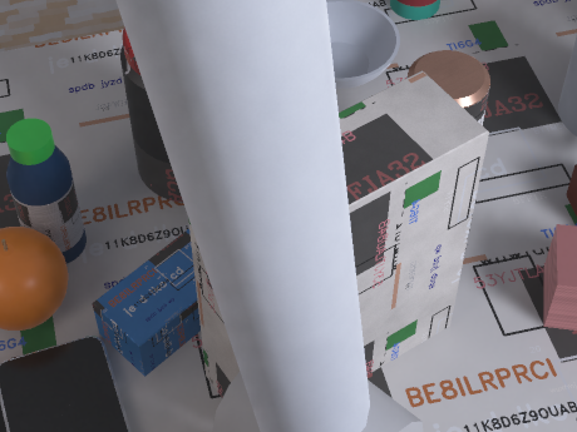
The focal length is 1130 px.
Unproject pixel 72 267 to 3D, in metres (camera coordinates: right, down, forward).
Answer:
(-0.156, 0.037, 0.806)

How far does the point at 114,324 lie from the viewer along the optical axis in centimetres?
73.2

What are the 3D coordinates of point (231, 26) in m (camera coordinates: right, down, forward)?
(-0.014, -0.047, 0.280)

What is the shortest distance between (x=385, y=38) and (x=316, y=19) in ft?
2.078

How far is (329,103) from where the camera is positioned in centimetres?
33.8

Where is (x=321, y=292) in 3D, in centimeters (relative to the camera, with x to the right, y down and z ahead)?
(1.2, 2.8, 41.2)

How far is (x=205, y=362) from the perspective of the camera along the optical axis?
73.6 centimetres

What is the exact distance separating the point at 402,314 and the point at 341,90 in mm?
257

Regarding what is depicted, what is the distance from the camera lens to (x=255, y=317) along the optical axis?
16.54 inches

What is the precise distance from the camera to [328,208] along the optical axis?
14.77 inches

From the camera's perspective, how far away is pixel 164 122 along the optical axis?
0.330 meters

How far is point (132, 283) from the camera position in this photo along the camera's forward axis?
75.0 centimetres

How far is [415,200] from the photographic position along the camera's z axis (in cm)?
62.8

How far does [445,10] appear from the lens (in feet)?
3.194
